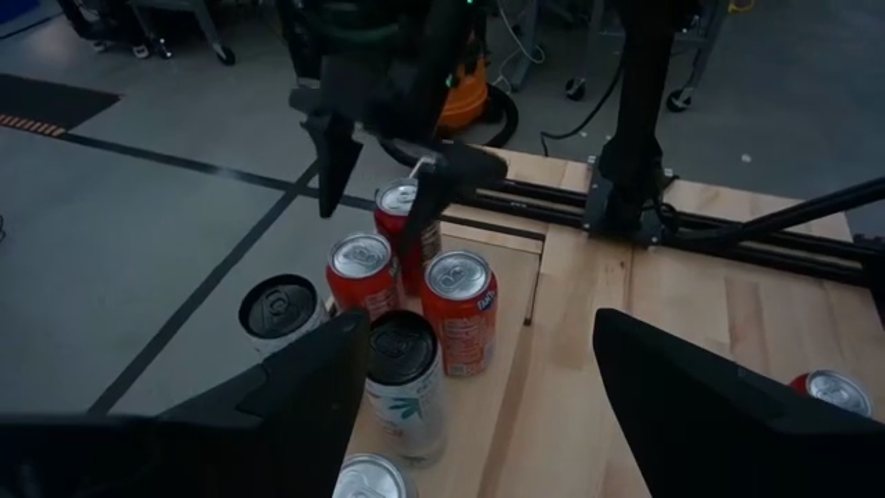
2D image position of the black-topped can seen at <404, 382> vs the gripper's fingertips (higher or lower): Lower
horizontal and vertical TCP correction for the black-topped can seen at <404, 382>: Left 35 mm and down 109 mm
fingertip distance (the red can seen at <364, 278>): 254 mm
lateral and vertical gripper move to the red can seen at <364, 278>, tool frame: Left 75 mm and down 84 mm
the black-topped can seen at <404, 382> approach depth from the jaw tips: 129 mm
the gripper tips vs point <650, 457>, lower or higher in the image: Higher
